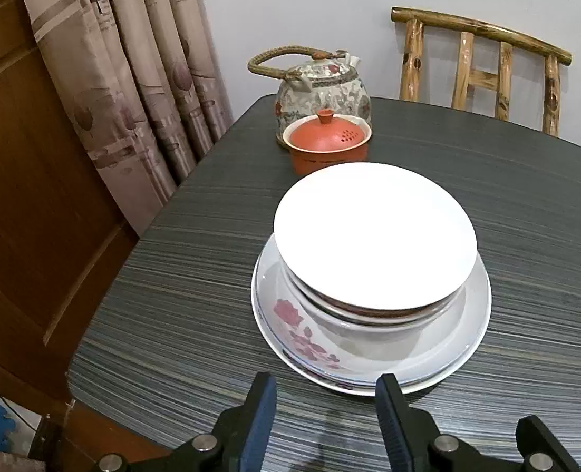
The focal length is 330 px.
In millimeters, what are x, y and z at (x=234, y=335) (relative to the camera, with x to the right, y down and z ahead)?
(-47, 79, 251)

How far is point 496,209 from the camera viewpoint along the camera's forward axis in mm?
315

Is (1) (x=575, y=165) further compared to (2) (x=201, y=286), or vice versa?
(1) (x=575, y=165)

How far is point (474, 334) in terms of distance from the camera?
17.8 cm

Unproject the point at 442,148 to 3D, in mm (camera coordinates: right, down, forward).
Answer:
(206, -130, 409)

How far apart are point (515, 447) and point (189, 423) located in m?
0.243

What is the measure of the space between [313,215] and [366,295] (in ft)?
0.192

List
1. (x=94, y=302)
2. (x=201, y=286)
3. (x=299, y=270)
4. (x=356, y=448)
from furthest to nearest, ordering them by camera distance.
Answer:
(x=94, y=302) → (x=201, y=286) → (x=356, y=448) → (x=299, y=270)

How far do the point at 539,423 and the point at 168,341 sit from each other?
0.880 feet

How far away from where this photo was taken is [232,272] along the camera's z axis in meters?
0.298

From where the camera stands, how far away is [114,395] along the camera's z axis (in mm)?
224

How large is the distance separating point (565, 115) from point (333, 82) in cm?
63.8

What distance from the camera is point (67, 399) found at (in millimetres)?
706

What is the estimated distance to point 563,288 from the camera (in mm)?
231

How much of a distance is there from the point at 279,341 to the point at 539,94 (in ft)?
2.654

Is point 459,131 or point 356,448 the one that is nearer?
point 356,448

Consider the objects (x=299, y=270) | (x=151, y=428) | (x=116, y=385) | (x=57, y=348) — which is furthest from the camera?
(x=57, y=348)

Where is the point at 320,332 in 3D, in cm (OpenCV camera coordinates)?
(2.1, 6.7, 21.7)

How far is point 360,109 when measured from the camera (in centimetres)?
38.8

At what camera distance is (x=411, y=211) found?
18.1 centimetres

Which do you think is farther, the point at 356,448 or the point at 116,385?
the point at 116,385

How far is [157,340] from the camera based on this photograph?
0.258 meters

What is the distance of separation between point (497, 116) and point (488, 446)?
0.670 m
